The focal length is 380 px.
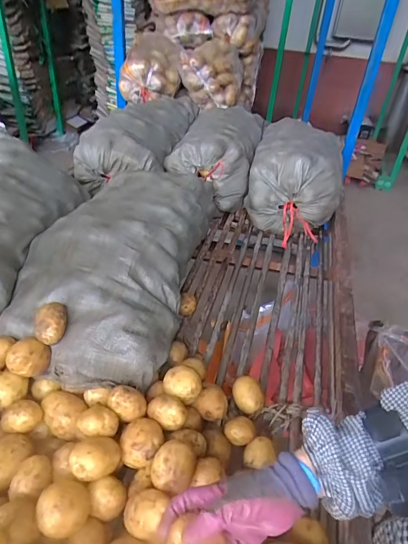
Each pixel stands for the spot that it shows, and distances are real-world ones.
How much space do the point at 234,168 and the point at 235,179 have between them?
1.53 inches

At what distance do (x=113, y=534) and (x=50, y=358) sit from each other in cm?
29.2

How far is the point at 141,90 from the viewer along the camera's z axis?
223.7 centimetres

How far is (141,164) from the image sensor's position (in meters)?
1.189

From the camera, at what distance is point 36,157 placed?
3.499 ft

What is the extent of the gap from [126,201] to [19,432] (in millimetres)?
574

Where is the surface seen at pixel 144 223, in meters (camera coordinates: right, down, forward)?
(-0.135, -0.110, 0.858)

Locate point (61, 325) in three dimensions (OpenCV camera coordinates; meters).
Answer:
(-0.250, 0.094, 0.664)

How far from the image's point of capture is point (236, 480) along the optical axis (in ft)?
1.921

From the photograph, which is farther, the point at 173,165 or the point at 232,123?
the point at 232,123

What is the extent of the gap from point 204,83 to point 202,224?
1.527 meters

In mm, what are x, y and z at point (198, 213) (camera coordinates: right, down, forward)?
(-16, -159, 1017)

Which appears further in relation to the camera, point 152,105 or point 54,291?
point 152,105

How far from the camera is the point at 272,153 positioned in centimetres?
124.7

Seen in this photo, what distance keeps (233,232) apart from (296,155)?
330mm

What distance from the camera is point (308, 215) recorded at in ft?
3.953

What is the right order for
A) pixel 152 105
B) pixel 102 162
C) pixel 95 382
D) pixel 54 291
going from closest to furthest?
pixel 95 382, pixel 54 291, pixel 102 162, pixel 152 105

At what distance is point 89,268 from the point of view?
75.2 centimetres

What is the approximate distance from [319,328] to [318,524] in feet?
1.500

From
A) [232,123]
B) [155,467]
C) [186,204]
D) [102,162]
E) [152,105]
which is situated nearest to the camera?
[155,467]

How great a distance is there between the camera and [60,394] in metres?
0.632

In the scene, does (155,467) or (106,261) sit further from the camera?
(106,261)

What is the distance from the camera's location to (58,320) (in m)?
0.661
